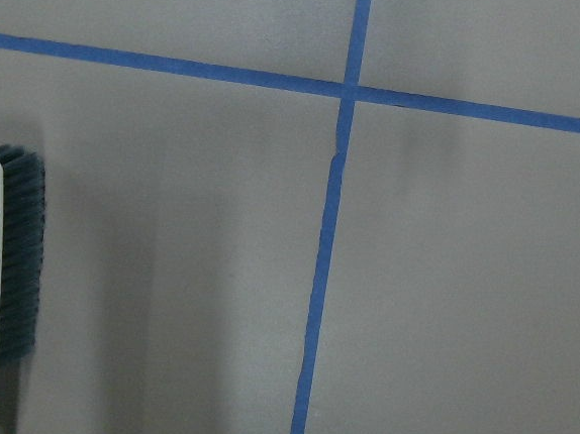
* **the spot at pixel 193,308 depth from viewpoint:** 33 cm
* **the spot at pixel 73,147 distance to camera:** 32 cm
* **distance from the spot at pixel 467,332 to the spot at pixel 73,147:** 31 cm
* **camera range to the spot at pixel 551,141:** 32 cm
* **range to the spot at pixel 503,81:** 32 cm
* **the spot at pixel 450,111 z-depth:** 32 cm
